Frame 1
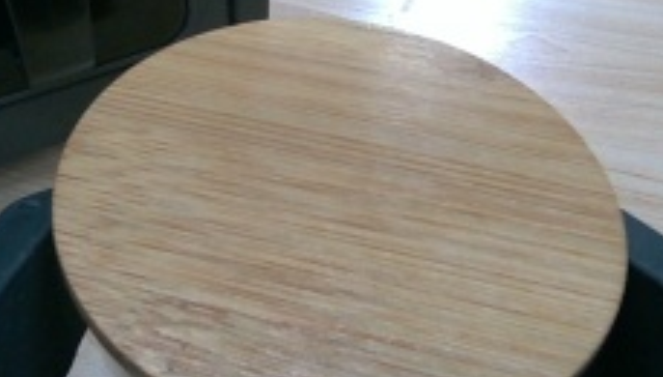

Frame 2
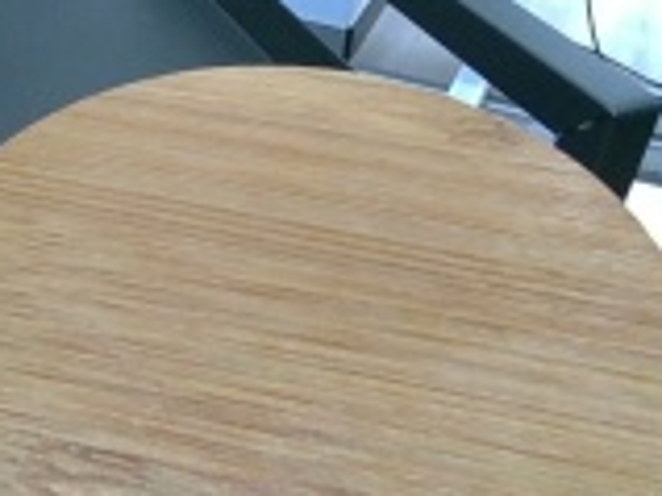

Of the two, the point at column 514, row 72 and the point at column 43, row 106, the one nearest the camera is the point at column 514, row 72.
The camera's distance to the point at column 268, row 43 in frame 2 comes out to 25.5 cm.
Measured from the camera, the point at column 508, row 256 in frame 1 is 7.0 cm away.
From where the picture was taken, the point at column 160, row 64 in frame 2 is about 24.5 cm away.
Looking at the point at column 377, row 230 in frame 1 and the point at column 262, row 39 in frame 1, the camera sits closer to the point at column 377, row 230 in frame 1.
